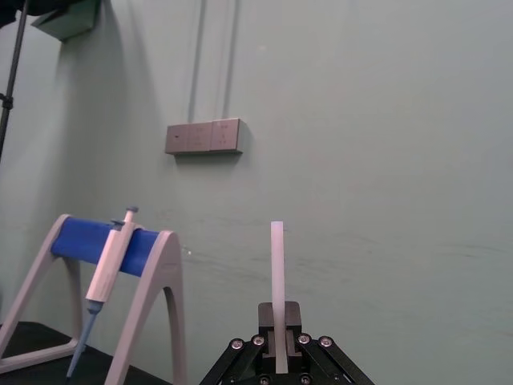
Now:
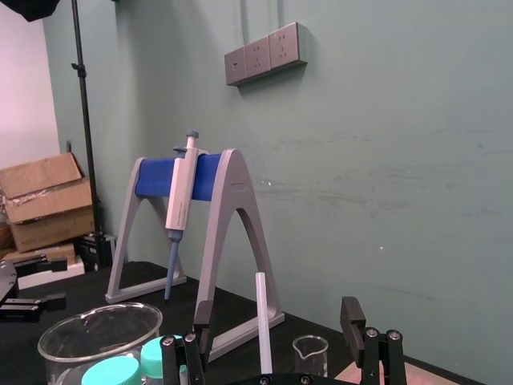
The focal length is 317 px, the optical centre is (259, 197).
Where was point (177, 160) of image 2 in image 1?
[112, 231]
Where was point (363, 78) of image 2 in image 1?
[287, 177]
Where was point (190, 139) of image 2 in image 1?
[129, 213]
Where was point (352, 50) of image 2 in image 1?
[281, 152]
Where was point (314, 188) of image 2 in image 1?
[232, 264]
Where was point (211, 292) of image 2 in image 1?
[124, 371]
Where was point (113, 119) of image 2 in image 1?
[27, 151]
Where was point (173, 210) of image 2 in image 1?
[98, 281]
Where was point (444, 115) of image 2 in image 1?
[345, 222]
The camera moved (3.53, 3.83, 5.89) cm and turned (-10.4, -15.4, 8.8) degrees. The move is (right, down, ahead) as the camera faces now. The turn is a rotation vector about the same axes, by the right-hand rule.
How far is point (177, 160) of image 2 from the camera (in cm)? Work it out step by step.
In image 1: (112, 231)
Lens distortion: small
Corrected for the turn = (112, 231) rotated by (10.4, 15.4, -8.8) degrees = (209, 187)
Disparity in x = 209 - 177 = 32 px
Pixels from centre = 209 - 259 = -50 px
Depth = (focal length * move right - pixels from centre * move ahead) / disparity = (317 * 3.53 - (-50) * 5.89) / 32 = (1119.01 - (-294.5)) / 32 = 1413.51 / 32 = 44.2 cm
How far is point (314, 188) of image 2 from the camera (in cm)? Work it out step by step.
In image 1: (232, 264)
Lens distortion: small
Corrected for the turn = (232, 264) rotated by (10.4, 15.4, -8.8) degrees = (324, 203)
Disparity in y = 203 - 188 = 15 px
Pixels from centre = 203 - 197 = 6 px
Depth = (focal length * move down - pixels from centre * move ahead) / disparity = (317 * 3.83 - 6 * 5.89) / 15 = (1214.11 - 35.34) / 15 = 1178.77 / 15 = 78.6 cm
